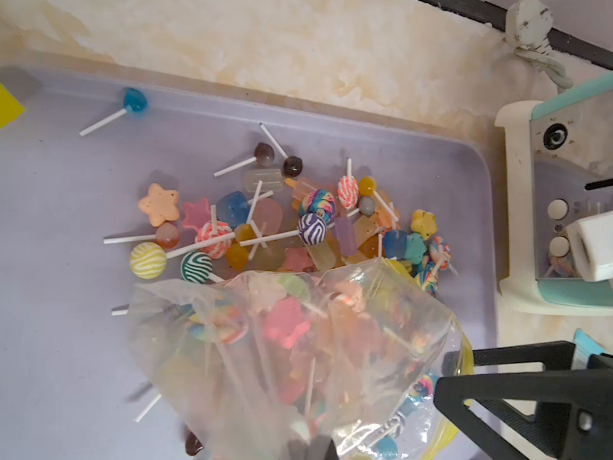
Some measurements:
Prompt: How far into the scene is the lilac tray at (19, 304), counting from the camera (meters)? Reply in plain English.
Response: In this image, the depth of the lilac tray at (19, 304) is roughly 0.199 m.

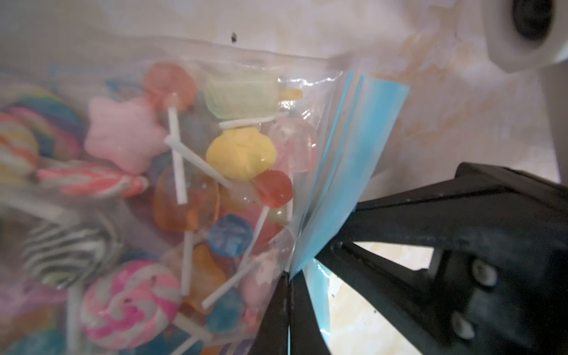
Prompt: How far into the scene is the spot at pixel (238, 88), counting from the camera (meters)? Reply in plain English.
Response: In this image, the depth of the spot at pixel (238, 88) is roughly 0.074 m.

